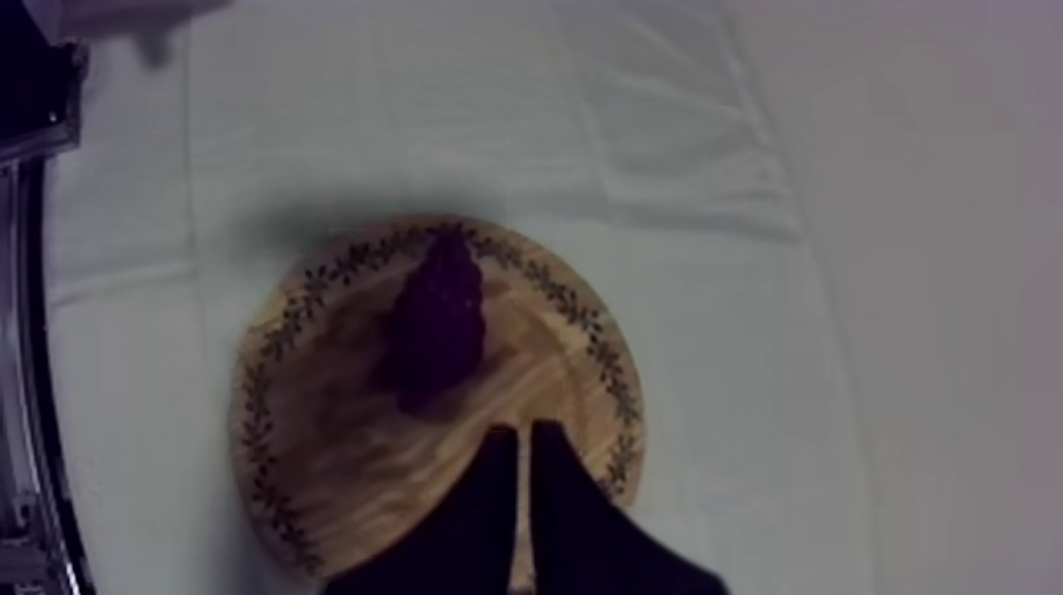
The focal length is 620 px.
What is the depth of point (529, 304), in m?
0.465
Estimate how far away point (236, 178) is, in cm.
41.1
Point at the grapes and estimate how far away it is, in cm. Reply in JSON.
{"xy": [438, 317], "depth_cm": 39.7}
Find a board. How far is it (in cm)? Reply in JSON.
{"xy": [521, 364], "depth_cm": 45.7}
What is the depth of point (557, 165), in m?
0.496
